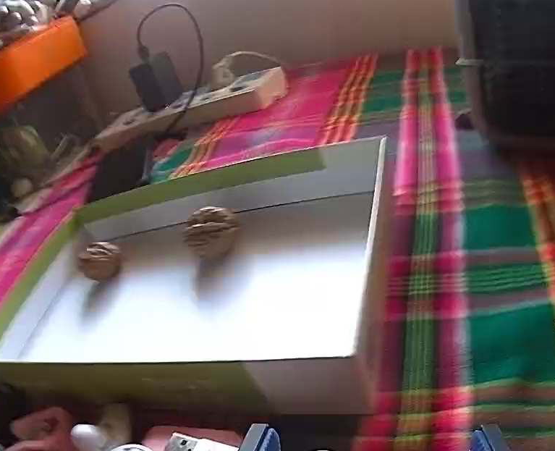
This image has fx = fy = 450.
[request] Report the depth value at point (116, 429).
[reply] I'd say 159 mm.
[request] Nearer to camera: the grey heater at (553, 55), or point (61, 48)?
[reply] The grey heater at (553, 55) is closer.
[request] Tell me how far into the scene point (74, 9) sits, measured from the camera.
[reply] I'd estimate 608 mm.
